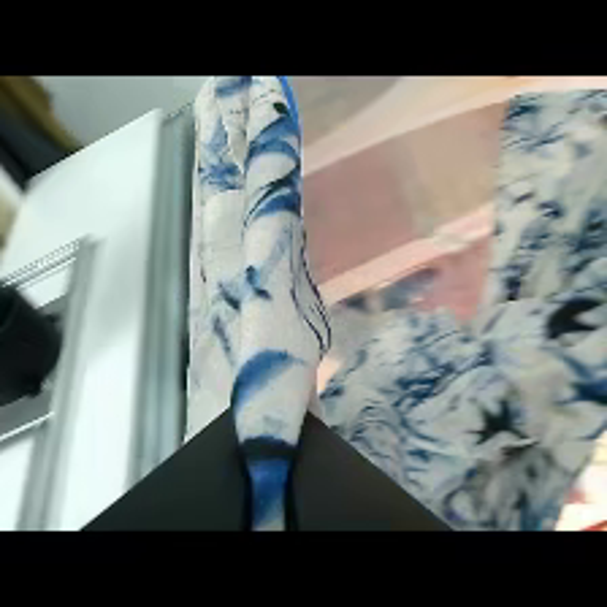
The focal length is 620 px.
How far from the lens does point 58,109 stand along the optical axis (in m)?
1.180

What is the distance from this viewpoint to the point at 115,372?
636mm

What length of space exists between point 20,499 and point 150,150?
58.7cm

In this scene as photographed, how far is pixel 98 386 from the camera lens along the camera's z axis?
24.96 inches

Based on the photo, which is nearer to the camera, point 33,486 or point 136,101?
point 33,486

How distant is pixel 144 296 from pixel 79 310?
95mm

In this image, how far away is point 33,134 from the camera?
3.776 feet

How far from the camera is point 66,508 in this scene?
21.44 inches

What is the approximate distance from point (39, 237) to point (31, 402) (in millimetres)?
404

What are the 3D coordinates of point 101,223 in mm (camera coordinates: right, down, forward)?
(-229, -158, 876)

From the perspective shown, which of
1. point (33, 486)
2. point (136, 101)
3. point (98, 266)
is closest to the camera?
point (33, 486)

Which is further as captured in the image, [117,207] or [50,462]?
[117,207]

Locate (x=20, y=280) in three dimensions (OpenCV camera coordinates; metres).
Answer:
(-0.346, -0.078, 0.883)

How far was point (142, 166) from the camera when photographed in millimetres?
937

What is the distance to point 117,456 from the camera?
556 mm

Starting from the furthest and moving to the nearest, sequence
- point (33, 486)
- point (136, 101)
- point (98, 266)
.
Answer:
1. point (136, 101)
2. point (98, 266)
3. point (33, 486)

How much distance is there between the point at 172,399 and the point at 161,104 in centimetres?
69.4

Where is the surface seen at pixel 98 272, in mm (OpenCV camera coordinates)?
(-209, -80, 786)

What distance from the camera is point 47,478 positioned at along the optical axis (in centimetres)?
56.9

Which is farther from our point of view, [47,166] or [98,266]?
[47,166]

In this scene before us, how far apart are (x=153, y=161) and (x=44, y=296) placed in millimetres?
270

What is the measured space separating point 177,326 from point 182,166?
32.5 cm

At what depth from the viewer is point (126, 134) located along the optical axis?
41.67 inches
